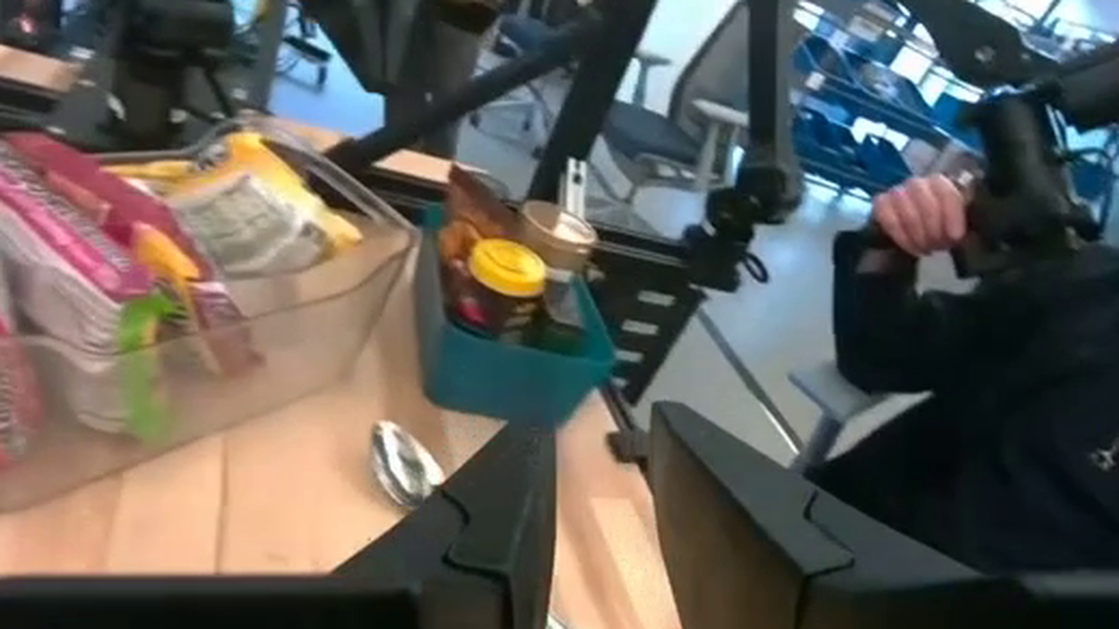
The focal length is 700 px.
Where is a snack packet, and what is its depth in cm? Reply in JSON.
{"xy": [91, 300], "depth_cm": 29.1}
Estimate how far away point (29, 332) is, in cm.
30.4
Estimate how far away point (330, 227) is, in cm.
43.3
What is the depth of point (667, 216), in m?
2.87
